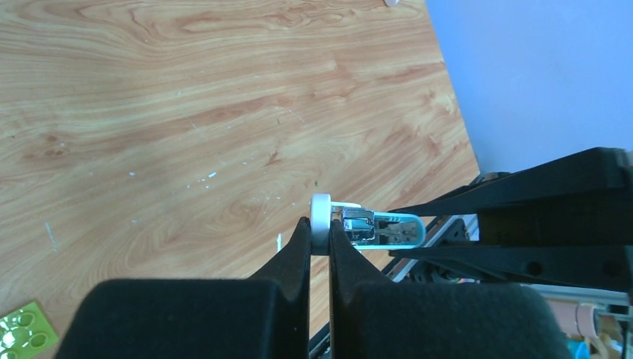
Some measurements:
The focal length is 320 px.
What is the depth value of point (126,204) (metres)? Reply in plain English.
The camera's distance to point (126,204) comes out to 0.265 m.

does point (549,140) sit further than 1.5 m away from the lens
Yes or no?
no

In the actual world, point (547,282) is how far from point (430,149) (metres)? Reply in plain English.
The Euclidean distance from point (547,282) to point (430,149) measures 0.444 m.

